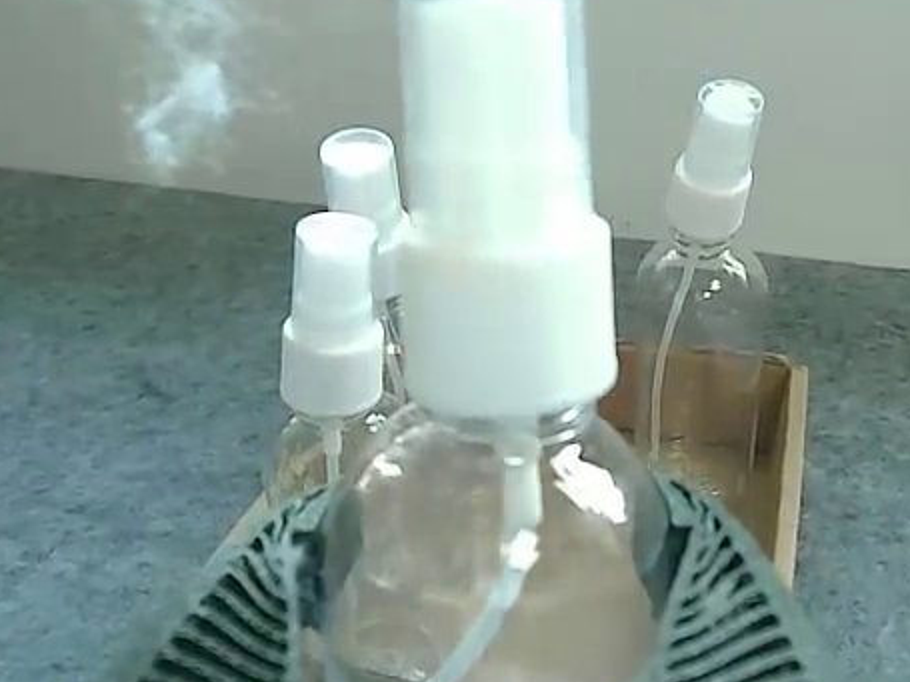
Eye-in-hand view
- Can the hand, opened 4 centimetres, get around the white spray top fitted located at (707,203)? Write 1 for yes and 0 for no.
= 1
